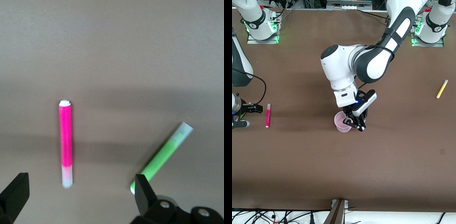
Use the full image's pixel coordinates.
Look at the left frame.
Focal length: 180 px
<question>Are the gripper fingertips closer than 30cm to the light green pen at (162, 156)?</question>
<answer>yes</answer>
